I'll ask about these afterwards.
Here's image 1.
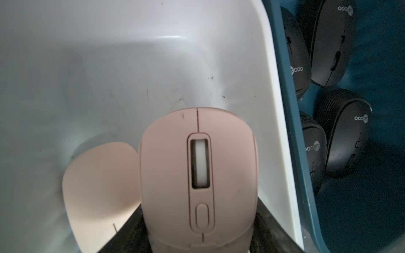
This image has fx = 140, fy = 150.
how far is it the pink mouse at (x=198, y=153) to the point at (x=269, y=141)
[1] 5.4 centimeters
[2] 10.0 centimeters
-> 1
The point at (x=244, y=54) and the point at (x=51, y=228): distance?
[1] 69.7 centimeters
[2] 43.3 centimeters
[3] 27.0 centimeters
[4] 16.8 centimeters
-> 4
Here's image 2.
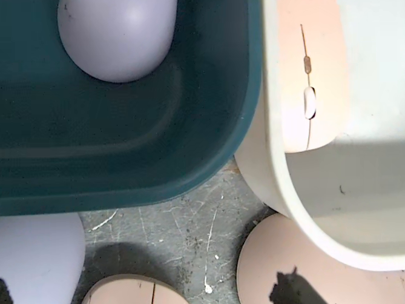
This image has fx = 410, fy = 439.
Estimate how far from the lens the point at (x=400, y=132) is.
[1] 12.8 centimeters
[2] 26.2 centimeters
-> 2
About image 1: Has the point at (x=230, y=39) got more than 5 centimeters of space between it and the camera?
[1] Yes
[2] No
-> 1
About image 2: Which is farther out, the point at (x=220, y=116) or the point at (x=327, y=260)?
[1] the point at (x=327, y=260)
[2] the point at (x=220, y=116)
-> 1
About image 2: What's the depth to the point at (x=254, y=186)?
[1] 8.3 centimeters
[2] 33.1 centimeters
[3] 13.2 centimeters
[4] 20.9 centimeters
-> 4
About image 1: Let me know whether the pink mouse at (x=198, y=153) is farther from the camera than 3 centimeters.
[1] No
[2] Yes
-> 2
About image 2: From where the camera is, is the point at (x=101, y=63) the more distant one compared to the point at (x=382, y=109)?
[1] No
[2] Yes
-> 1
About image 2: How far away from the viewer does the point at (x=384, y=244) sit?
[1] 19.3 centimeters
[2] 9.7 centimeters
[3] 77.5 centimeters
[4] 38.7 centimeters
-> 1
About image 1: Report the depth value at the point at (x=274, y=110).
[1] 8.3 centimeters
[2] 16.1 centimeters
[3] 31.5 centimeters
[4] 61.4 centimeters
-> 1
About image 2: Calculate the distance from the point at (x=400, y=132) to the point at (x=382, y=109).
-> 1.6 centimeters
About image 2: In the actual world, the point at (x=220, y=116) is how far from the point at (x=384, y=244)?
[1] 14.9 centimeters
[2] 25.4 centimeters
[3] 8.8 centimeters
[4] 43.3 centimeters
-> 3
